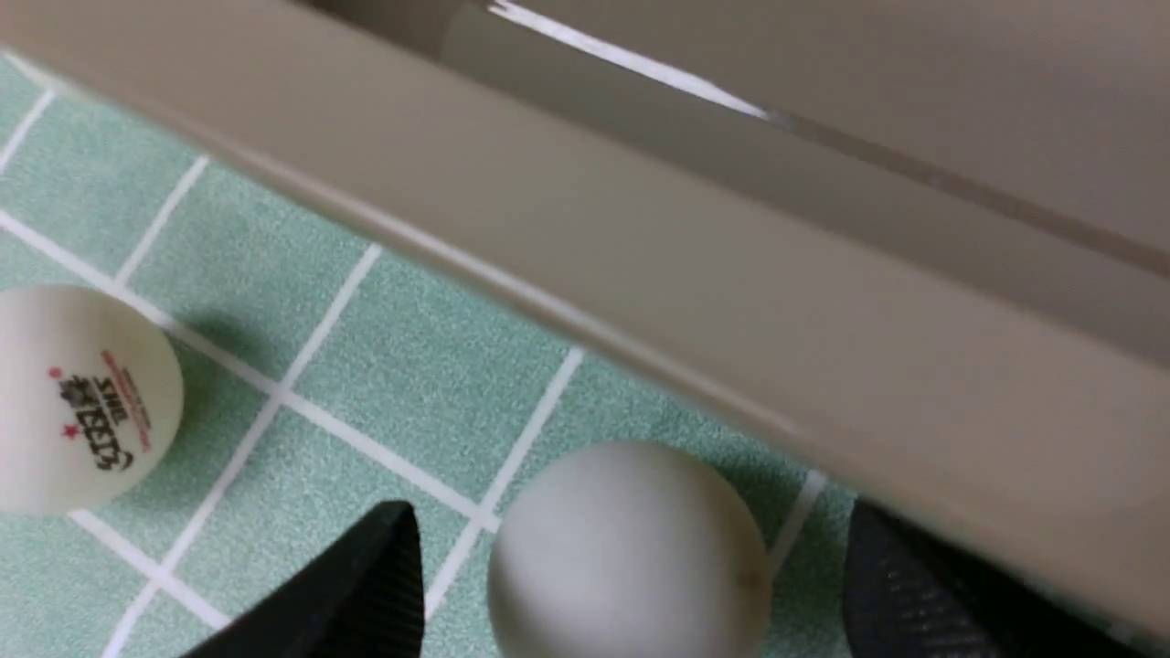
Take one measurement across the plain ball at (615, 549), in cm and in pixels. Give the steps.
Actual span ≈ 3.7 cm
Opposite edges: (493, 549), (765, 549)
Span in the image = 765 - 493 = 272 px
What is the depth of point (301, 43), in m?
0.070
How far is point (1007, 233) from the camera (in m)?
0.139
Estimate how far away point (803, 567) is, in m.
0.134
